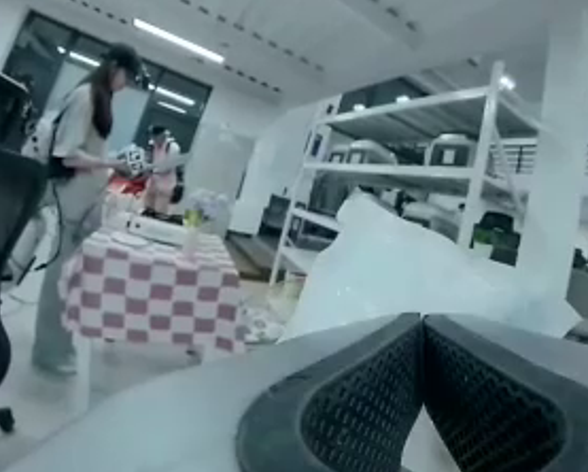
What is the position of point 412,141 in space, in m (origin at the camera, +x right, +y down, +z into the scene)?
(0.990, -0.798, 2.541)

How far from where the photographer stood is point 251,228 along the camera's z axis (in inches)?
223.52

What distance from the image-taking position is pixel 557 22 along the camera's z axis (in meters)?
1.22

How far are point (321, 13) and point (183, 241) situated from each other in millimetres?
2540

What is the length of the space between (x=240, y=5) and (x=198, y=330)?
3.28 meters

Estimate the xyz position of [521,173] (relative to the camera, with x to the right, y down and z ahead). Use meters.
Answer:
(4.786, -1.188, 5.626)

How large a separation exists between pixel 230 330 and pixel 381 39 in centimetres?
295.3

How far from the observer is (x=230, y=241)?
17.991 ft

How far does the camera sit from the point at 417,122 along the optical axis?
2.02 metres

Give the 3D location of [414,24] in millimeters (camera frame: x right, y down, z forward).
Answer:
(987, -1904, 2346)

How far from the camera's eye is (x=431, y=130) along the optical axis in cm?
212.6

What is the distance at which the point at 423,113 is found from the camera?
182.2 cm

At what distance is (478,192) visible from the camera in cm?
122.9

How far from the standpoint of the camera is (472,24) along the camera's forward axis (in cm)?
191.5

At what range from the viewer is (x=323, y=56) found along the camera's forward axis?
3684 millimetres

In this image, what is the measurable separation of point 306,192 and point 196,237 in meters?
4.93
